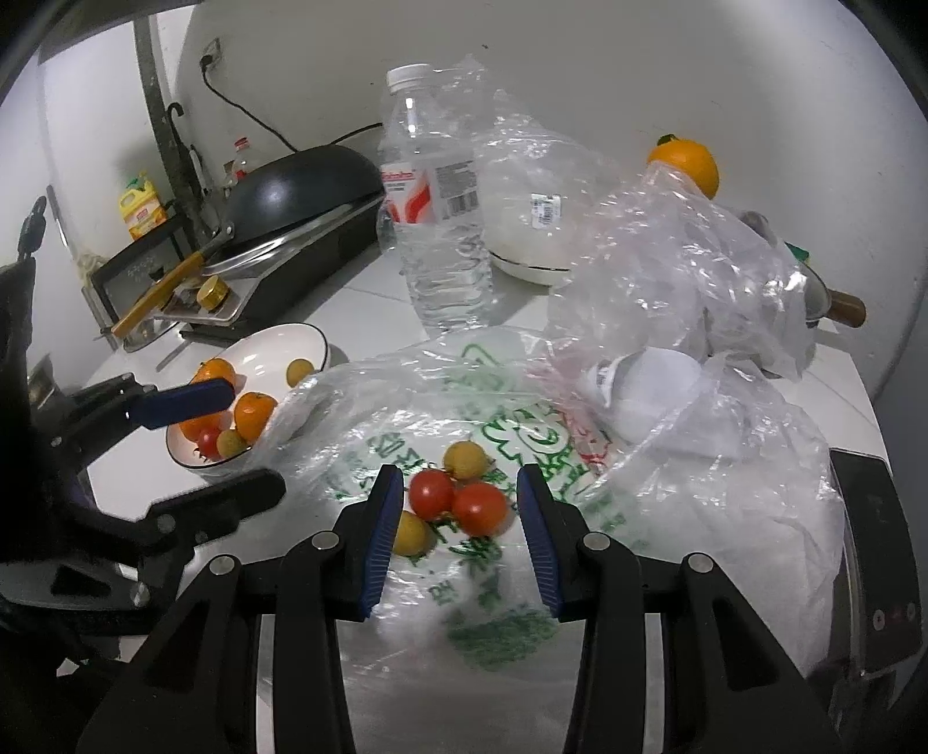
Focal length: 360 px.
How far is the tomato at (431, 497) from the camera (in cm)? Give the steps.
Physical size ≈ 2.7 cm
Edges: (431, 468), (431, 520)
Size in pixels = 520 - 468 = 52 px
Distance from the camera = focal length · physical size / size in pixels = 360 · 2.7 / 52 = 18.7 cm
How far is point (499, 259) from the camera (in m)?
0.338
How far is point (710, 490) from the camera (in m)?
0.144
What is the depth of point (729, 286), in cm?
11.9
